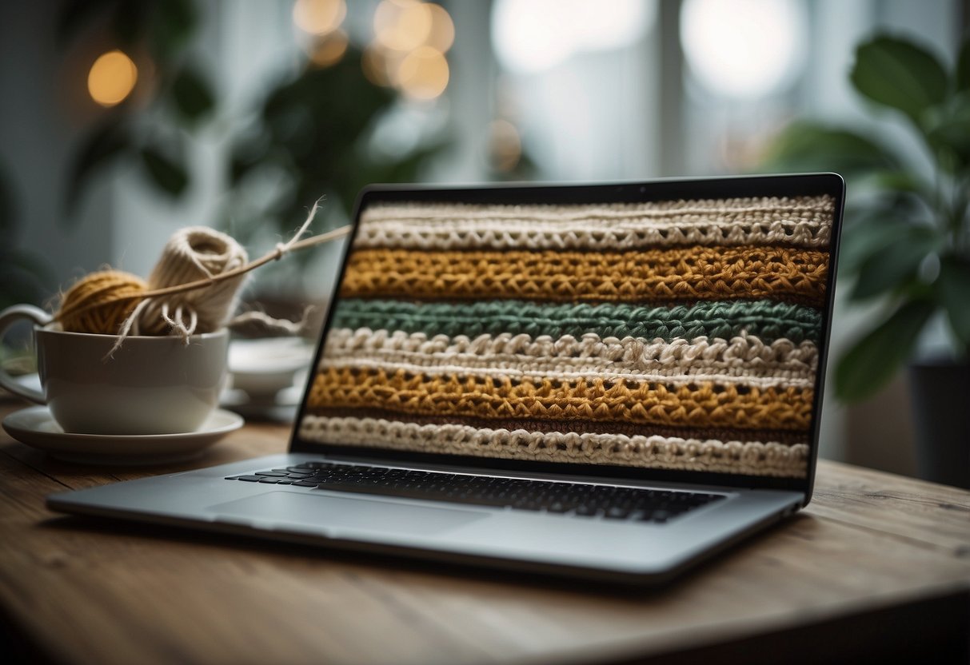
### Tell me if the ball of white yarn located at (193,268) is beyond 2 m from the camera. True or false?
False.

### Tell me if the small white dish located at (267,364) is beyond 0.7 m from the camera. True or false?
True.

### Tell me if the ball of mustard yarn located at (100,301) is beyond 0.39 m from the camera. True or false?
True.

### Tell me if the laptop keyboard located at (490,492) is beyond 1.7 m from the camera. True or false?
False.

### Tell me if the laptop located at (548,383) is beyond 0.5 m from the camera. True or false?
True.

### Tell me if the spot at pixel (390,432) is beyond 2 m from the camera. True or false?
False.

